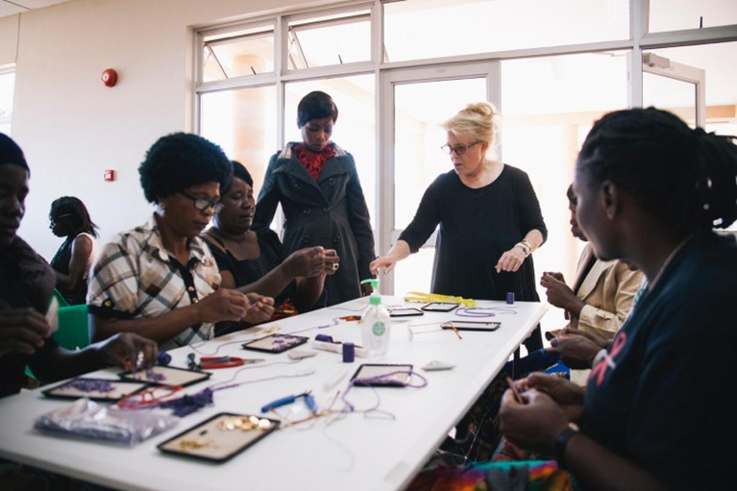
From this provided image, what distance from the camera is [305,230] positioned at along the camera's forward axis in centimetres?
265

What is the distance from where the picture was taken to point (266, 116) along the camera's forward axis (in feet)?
16.6

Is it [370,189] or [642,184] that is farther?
[370,189]

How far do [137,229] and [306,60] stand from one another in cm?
350

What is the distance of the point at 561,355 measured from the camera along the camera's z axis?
1500mm

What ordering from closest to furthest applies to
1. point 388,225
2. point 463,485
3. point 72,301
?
point 463,485
point 72,301
point 388,225

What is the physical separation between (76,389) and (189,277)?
1.93ft

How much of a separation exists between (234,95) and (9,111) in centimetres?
295

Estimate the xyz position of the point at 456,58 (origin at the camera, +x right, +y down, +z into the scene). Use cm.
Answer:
(68, -144, 412)

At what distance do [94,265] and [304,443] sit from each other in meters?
0.95

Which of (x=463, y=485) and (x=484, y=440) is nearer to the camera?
(x=463, y=485)

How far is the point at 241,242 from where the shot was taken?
233 centimetres

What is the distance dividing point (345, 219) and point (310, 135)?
0.46 m

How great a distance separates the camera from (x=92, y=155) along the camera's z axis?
5297 millimetres

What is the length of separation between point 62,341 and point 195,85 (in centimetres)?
351

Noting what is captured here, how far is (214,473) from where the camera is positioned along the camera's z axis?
0.79 m

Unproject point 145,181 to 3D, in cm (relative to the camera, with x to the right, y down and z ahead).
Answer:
(-72, -21, 173)

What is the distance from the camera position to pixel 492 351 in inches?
60.6

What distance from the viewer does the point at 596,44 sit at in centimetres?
374

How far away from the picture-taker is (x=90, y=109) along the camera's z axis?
5324 mm

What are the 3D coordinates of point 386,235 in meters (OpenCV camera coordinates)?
(0.15, -0.08, 4.41)

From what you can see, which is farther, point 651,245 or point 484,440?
point 484,440

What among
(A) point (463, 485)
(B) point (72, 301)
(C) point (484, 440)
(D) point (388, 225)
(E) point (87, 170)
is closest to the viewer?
(A) point (463, 485)
